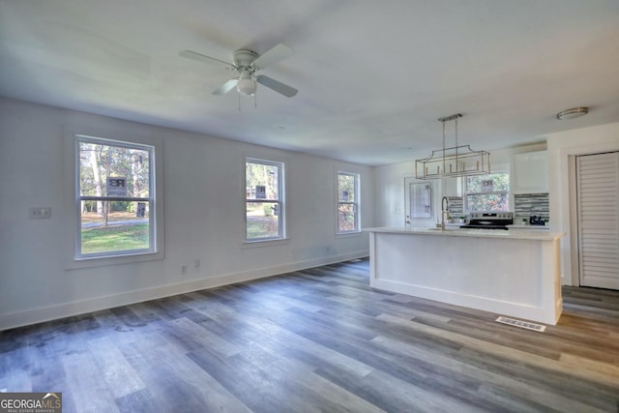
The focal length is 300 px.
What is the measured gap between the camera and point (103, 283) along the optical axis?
3740 mm

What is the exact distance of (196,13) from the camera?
1819mm

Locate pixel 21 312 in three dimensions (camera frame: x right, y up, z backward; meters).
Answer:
(-3.09, -1.14, -3.21)

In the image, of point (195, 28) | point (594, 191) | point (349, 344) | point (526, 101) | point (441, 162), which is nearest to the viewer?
point (195, 28)

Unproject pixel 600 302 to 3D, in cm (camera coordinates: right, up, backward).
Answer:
(363, -120, -373)

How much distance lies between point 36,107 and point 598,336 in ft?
20.3

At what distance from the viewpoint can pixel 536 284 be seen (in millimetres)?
3184

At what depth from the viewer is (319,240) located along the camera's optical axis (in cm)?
648

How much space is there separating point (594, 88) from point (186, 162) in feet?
16.2

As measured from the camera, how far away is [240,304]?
3850 mm

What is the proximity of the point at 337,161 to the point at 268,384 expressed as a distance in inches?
214

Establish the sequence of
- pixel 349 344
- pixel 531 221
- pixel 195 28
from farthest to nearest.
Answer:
pixel 531 221 > pixel 349 344 > pixel 195 28

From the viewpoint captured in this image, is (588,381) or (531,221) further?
(531,221)

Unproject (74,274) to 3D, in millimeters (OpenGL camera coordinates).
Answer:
(-2782, -803, -3543)

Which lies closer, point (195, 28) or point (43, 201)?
point (195, 28)

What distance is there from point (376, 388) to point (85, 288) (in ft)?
11.6

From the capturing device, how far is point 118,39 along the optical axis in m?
2.08

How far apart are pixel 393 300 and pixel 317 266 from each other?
254 centimetres

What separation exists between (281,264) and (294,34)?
4.34m

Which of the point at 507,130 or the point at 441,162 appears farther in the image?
the point at 441,162

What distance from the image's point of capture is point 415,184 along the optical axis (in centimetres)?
707

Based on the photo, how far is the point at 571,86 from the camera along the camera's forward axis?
2.90m

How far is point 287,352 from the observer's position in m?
2.55
